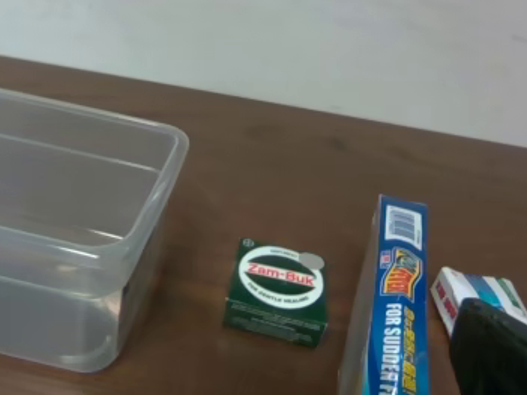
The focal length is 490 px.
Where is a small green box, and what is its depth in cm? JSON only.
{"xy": [277, 304], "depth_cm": 29.6}
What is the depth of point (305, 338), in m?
0.30
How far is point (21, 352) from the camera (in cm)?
26.4
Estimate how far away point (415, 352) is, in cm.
17.9
